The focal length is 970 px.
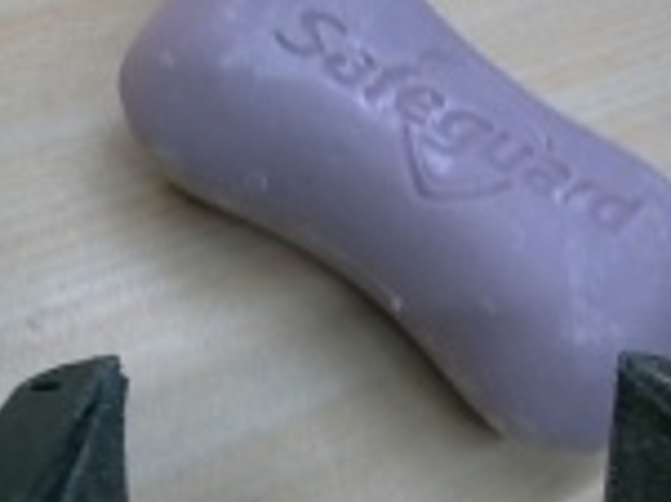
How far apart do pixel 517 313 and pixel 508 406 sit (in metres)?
0.01

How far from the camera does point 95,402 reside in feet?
0.29

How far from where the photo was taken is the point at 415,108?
0.432 feet

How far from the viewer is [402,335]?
15.7 centimetres

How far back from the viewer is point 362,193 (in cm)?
13.1

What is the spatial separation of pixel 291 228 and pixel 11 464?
0.07 metres

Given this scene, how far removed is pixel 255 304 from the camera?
151 mm

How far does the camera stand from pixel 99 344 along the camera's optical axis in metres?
0.14

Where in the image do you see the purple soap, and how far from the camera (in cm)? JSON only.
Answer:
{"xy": [419, 175], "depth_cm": 13.0}

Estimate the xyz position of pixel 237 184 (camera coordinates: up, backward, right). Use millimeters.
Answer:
(9, -136, -14)

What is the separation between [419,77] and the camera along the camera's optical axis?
13.4 centimetres

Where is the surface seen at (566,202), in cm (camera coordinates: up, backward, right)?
(0.6, -13.2, 3.1)

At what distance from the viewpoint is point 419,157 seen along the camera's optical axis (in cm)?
13.0

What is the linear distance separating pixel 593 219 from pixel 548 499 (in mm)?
49
